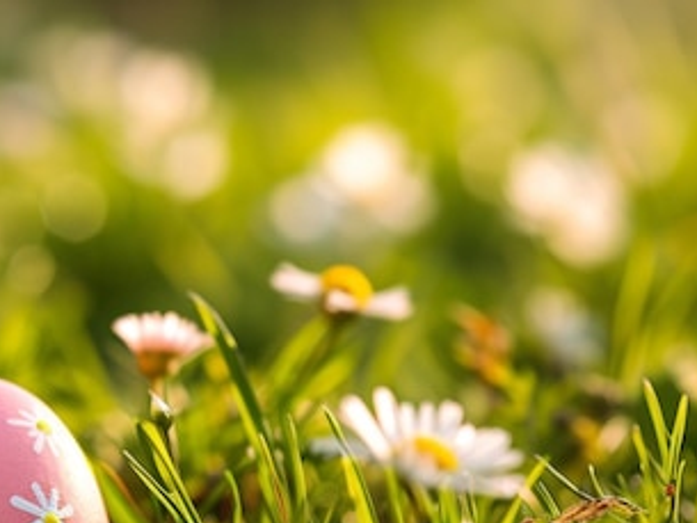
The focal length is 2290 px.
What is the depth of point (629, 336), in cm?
43.7
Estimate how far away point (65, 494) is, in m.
0.316
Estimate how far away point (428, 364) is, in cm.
46.2
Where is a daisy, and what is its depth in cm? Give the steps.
Location: (433, 444)
Endpoints: (341, 409), (522, 480)
Size in pixels = sqrt((522 - 341)^2 + (480 - 409)^2) = 194 px
True size: about 2.7 cm
Depth = focal length * true size / size in pixels = 2290 * 2.7 / 194 = 31.9 cm
